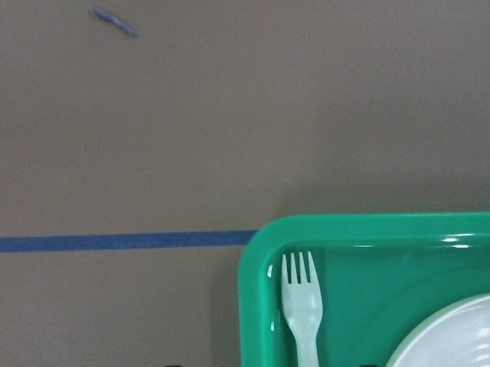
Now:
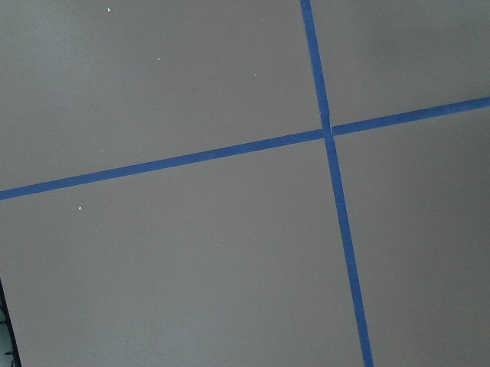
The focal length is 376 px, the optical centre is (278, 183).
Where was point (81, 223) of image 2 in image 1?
out of view
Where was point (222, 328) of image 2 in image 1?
out of view
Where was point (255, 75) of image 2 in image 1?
out of view
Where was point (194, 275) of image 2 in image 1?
out of view
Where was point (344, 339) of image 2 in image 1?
out of view
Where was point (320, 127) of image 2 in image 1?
out of view
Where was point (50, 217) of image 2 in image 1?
out of view
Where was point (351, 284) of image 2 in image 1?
out of view
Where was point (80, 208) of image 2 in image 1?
out of view
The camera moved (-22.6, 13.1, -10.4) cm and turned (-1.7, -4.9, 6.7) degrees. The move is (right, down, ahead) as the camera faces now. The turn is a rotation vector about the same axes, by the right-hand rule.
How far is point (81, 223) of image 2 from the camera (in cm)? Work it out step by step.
Same point in image 1: out of view, so can't triangulate
Estimated depth ≈ 39.6 cm
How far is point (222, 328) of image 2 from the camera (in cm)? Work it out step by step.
Same point in image 1: out of view, so can't triangulate
Estimated depth ≈ 39.2 cm
